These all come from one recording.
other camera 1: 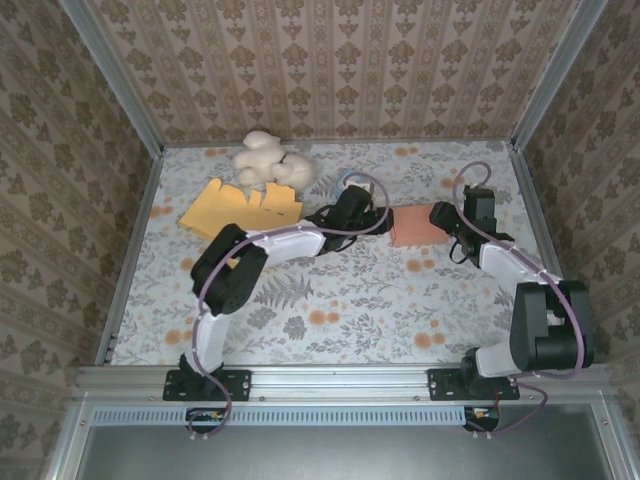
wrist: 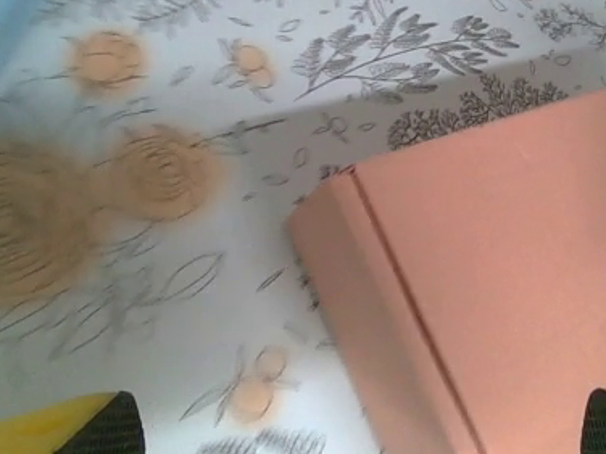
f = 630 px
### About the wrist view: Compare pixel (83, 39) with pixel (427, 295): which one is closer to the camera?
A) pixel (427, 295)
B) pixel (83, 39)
A

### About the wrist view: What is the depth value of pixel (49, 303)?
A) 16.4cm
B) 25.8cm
A

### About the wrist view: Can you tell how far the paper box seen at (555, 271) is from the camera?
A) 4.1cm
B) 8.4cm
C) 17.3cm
C

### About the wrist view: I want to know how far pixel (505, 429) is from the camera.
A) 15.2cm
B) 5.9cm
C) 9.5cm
A

